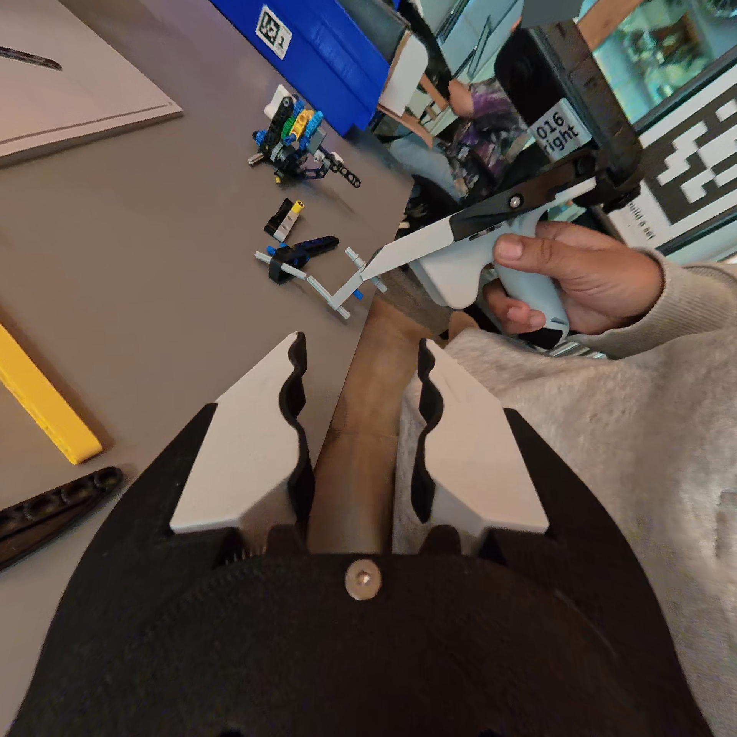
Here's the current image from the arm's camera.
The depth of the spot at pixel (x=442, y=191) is 181 cm.
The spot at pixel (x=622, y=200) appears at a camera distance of 21 cm.
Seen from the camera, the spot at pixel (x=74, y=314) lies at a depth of 13 cm.
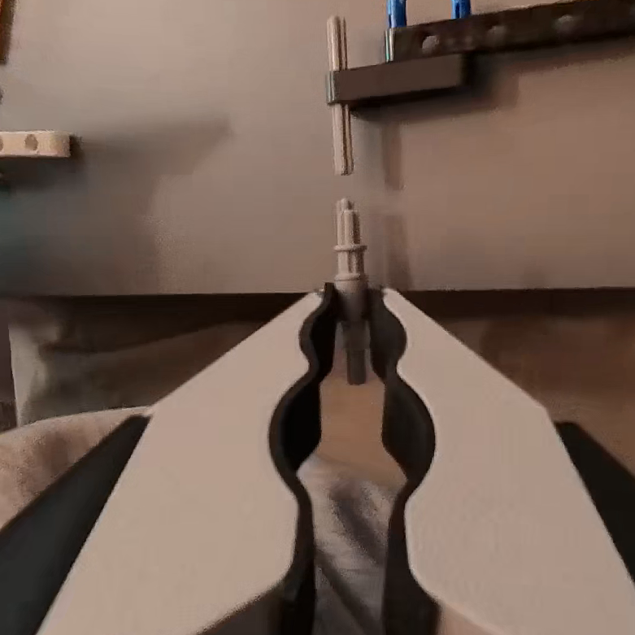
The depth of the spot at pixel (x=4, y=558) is 7 cm.
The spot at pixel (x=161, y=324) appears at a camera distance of 25 cm.
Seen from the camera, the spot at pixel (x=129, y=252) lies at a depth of 23 cm.
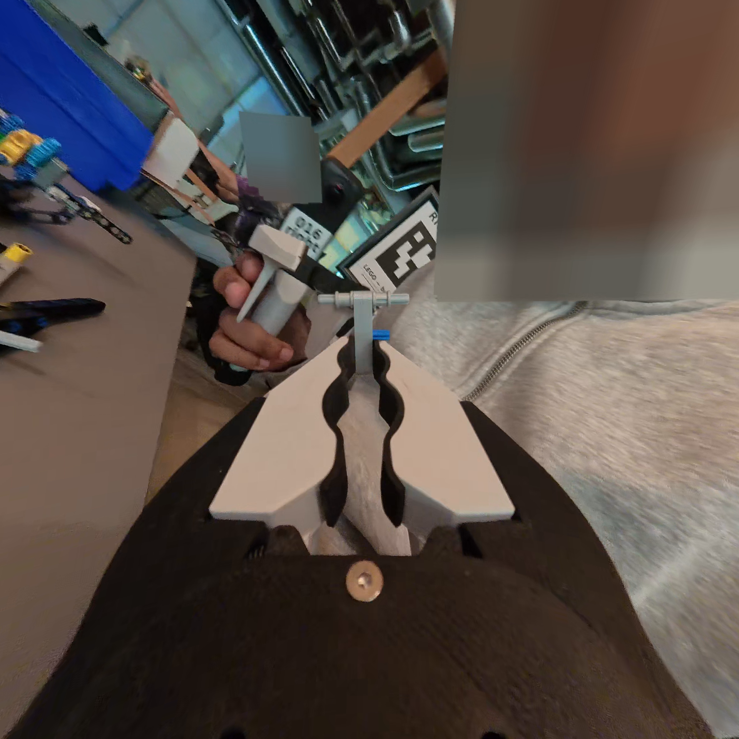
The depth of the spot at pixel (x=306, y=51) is 408 cm.
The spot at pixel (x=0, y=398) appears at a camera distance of 12 cm.
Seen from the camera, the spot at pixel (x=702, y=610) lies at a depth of 14 cm.
